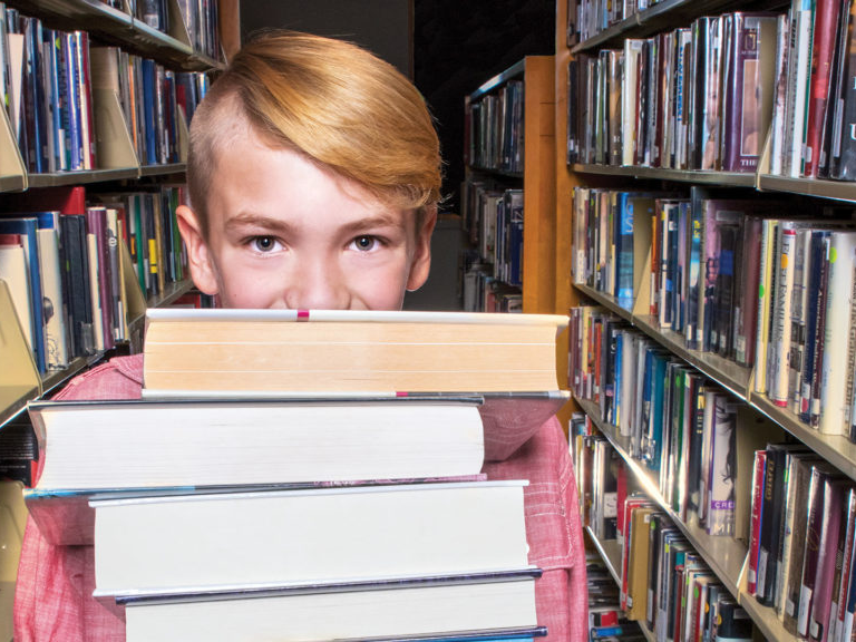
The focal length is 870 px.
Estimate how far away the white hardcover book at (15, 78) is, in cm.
163.4
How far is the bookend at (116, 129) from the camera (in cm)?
225.2
